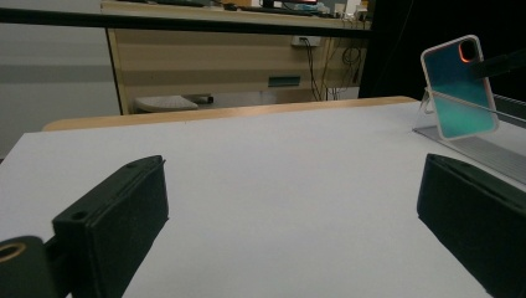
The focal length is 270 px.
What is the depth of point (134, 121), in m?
0.446
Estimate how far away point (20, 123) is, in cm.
115.9
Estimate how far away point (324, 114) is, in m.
0.489
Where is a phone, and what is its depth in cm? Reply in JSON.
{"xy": [467, 118], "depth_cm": 38.9}
